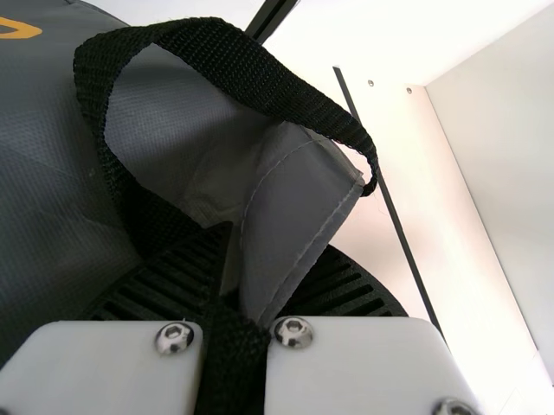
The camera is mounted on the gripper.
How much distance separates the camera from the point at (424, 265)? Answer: 52.9 centimetres
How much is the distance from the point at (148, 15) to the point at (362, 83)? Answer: 38.1 centimetres
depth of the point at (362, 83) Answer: 60.5 centimetres
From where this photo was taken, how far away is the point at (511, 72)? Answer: 64.6 centimetres
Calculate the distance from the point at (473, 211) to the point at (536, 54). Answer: 30.9 centimetres
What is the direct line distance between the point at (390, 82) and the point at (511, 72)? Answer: 22.7 centimetres
